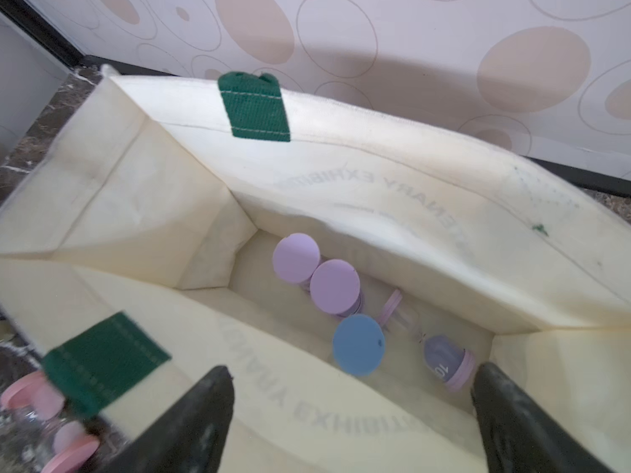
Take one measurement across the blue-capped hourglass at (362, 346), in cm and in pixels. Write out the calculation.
Physical size ≈ 4.3 cm
Edges: (333, 334), (383, 355)
Apparent size = √((383 - 333)² + (355 - 334)²) = 54 px
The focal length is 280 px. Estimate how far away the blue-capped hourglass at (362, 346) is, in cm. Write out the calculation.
Depth = focal length × physical size / apparent size = 280 × 4.3 / 54 = 22.3 cm
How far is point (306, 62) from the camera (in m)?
0.391
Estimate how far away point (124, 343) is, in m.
0.147
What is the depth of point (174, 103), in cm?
17.6
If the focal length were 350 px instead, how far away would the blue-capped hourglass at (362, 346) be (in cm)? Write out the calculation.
Depth = focal length × physical size / apparent size = 350 × 4.3 / 54 = 27.9 cm
